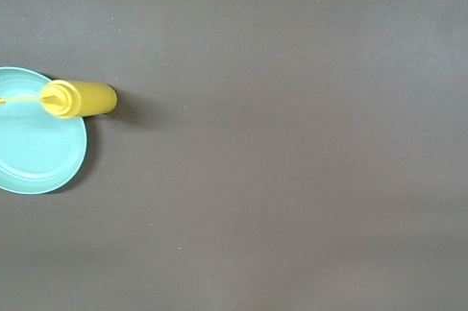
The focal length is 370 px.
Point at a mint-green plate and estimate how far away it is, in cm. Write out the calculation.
Position in the image: (30, 151)
Opposite edges: (31, 71), (31, 193)
Span in the image = 193 - 71 = 122 px
Actual span ≈ 19.3 cm
Distance from the camera = focal length * actual span / span in the image = 370 * 19.3 / 122 = 58.5 cm
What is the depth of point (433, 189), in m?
0.674
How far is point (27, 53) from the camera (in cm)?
57.2
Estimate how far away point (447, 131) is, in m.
0.648
